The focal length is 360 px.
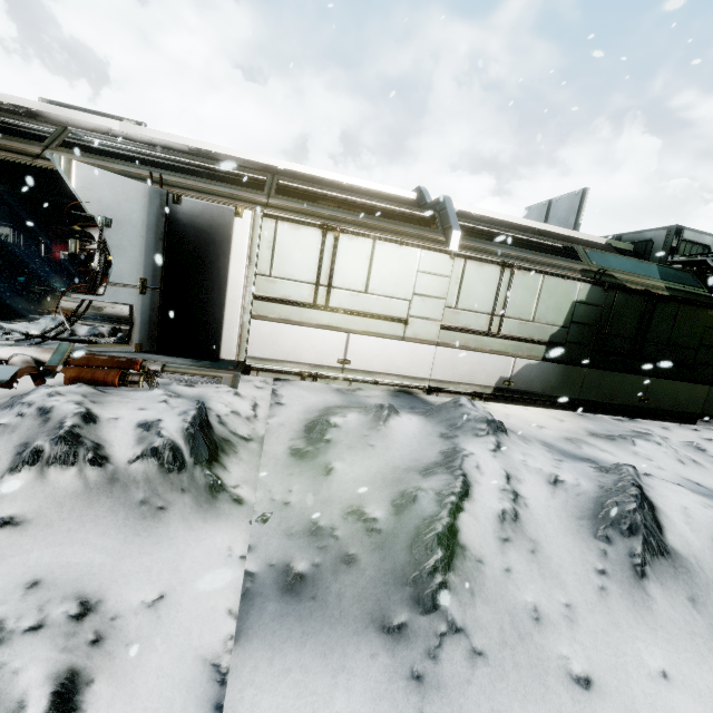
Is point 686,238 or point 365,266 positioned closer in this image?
point 365,266

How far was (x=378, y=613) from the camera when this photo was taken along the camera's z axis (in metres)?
2.70

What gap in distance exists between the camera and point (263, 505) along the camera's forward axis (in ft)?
12.2

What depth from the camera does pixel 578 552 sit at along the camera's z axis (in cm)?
340

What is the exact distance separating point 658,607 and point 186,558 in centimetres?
403

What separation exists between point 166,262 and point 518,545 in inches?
255

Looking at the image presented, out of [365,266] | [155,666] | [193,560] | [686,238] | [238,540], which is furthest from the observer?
[686,238]

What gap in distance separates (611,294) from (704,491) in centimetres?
426

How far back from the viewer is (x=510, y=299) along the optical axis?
7.26m

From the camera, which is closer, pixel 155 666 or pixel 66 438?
pixel 155 666

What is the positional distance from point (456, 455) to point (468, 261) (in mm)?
4223

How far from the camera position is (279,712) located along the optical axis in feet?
7.15

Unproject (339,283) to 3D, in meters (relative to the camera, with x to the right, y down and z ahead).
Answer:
(-0.32, -1.34, 6.57)

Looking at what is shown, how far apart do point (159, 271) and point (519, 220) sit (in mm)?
9403

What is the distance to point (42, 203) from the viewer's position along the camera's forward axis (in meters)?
11.6

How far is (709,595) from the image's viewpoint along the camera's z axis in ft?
10.6

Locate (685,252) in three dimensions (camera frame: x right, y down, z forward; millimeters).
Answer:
(9364, -2963, 10141)

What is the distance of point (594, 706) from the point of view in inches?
92.6

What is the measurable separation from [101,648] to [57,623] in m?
0.31

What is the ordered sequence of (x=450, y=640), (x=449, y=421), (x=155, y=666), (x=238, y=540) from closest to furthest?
(x=155, y=666), (x=450, y=640), (x=238, y=540), (x=449, y=421)

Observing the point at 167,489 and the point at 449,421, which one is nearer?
the point at 167,489

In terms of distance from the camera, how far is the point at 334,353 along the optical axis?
680cm

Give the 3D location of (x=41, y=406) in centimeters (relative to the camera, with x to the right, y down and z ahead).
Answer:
(-288, 45, 327)
